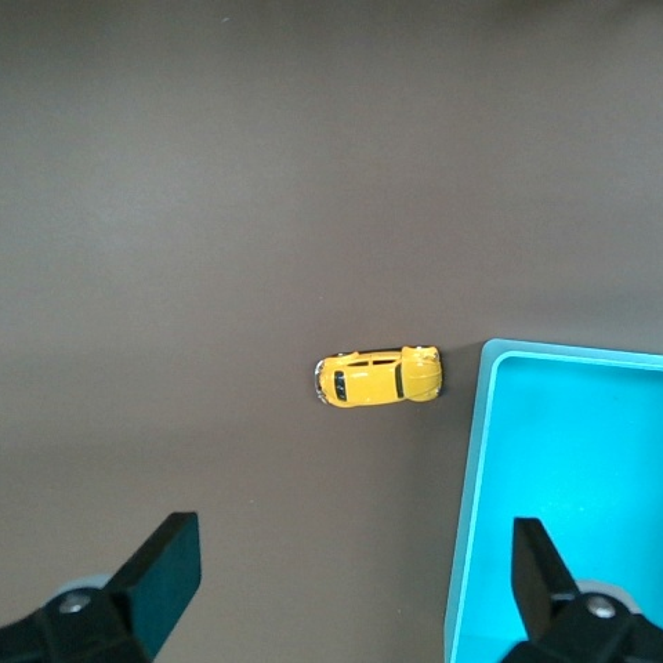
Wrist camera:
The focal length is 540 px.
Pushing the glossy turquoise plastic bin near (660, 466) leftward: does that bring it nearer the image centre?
yes
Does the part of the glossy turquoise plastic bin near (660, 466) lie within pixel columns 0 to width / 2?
no
